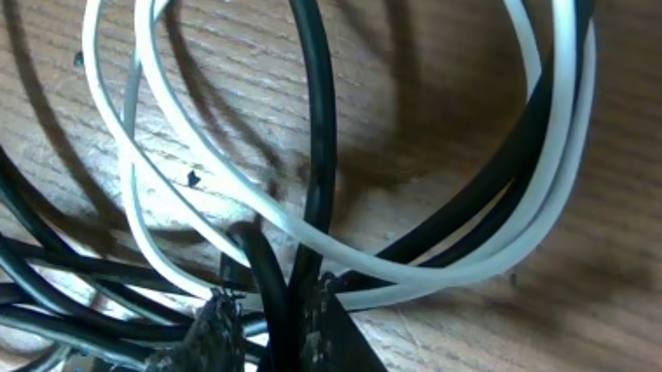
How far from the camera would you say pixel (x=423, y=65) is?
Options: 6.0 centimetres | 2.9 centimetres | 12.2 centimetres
12.2 centimetres
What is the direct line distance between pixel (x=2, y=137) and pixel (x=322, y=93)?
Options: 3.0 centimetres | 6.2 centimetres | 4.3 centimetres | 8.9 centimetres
8.9 centimetres
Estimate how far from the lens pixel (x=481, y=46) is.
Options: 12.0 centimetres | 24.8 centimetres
12.0 centimetres
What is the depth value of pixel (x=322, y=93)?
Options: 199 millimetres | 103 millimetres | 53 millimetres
103 millimetres
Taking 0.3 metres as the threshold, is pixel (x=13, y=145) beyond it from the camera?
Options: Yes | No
No
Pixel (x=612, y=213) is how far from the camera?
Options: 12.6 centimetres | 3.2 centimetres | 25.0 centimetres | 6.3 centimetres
12.6 centimetres
